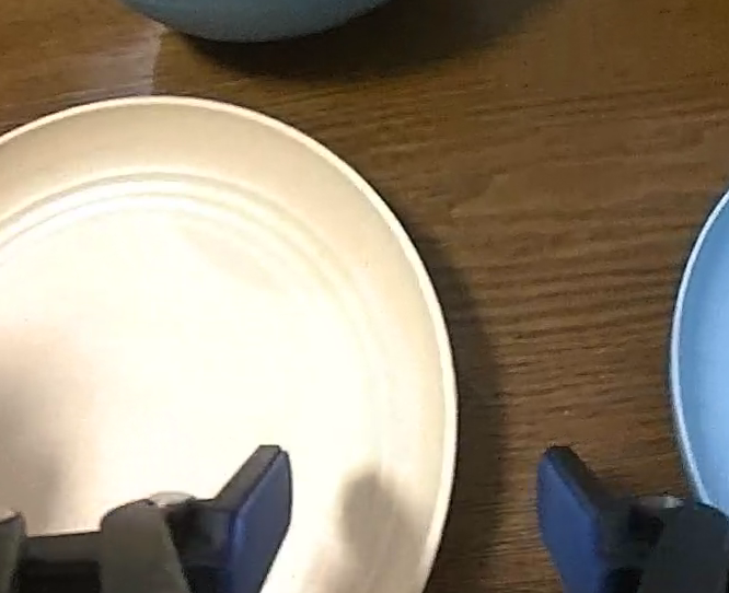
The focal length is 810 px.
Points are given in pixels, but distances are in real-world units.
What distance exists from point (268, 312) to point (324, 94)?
0.286ft

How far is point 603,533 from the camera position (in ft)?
0.317

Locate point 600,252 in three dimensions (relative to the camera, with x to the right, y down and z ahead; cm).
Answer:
(6.6, -1.2, 22.2)

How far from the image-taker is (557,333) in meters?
0.214

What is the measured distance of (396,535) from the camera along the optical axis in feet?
0.592

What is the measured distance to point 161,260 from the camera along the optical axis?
22.7 centimetres

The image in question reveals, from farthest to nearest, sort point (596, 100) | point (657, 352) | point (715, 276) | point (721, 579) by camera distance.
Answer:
point (596, 100) → point (657, 352) → point (715, 276) → point (721, 579)

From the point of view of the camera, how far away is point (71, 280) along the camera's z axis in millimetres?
230

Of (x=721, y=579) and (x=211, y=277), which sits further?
(x=211, y=277)

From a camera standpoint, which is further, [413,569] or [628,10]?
[628,10]

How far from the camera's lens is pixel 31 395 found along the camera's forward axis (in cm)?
21.9

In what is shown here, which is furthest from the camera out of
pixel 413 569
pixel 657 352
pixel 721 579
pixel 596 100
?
pixel 596 100

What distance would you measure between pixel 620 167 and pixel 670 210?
2.0 centimetres

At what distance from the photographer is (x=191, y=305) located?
8.67 inches

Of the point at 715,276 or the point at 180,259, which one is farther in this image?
the point at 180,259

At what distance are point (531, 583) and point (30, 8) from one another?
298mm

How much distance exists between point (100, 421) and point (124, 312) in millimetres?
32

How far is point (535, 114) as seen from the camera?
0.246m

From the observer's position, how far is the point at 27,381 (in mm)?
221

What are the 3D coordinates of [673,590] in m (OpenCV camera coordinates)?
(0.030, 0.030, 0.073)

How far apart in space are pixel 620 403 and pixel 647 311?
0.092 ft

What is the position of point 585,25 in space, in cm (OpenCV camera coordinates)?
(7.5, -9.3, 26.0)

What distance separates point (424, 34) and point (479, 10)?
2.2 centimetres
